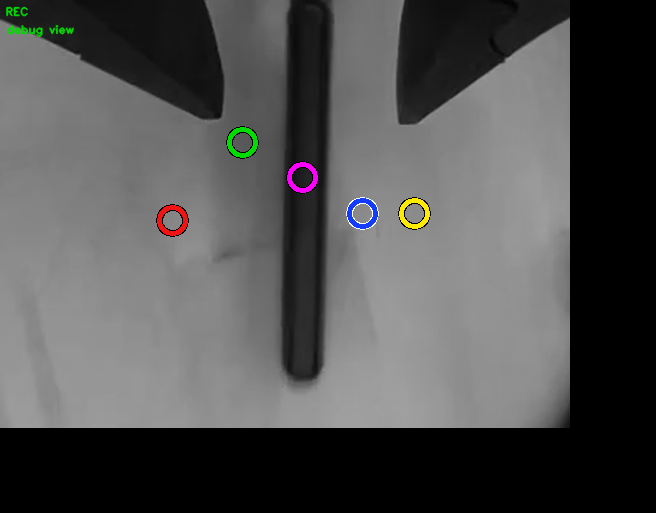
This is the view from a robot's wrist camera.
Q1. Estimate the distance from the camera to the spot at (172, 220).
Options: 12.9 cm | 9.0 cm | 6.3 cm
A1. 12.9 cm

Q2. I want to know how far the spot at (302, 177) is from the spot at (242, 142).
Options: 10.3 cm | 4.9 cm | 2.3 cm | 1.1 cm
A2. 2.3 cm

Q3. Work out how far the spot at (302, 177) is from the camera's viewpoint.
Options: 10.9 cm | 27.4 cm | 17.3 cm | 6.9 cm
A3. 10.9 cm

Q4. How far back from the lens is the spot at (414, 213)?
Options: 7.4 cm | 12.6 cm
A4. 12.6 cm

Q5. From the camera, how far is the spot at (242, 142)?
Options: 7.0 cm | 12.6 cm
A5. 12.6 cm

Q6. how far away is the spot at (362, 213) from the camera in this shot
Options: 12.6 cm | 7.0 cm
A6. 12.6 cm

